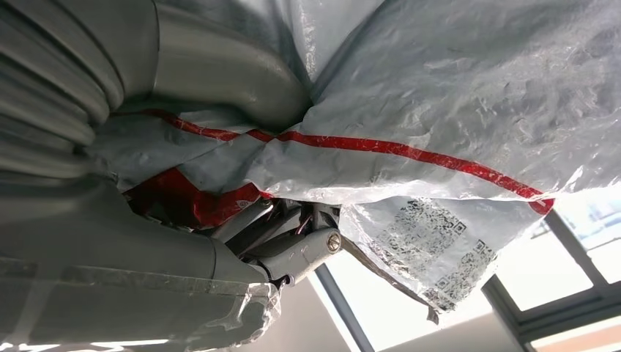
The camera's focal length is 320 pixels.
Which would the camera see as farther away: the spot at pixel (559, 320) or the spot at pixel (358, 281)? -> the spot at pixel (358, 281)
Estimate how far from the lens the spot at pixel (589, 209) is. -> 2.8 m
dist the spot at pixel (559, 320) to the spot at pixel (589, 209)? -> 1.0 m
